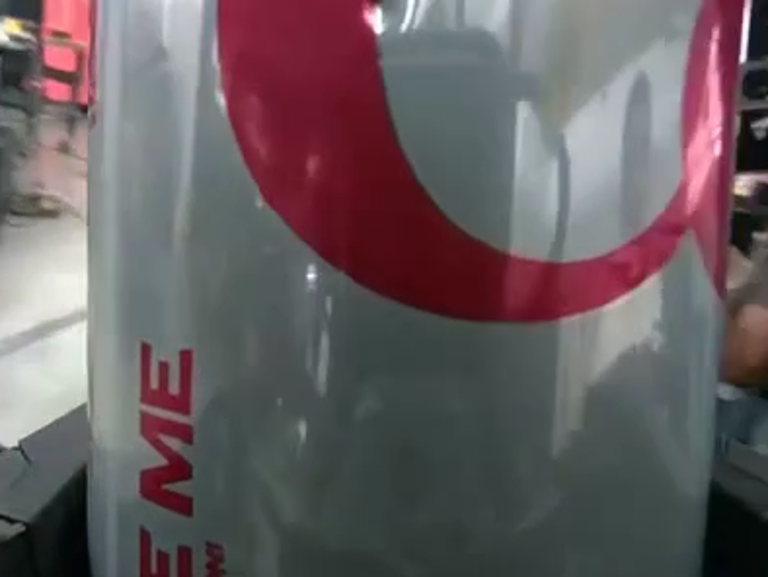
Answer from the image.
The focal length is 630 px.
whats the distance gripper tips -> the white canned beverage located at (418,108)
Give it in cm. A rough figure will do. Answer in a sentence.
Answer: The white canned beverage lies roughly 7 cm from the fingertips.
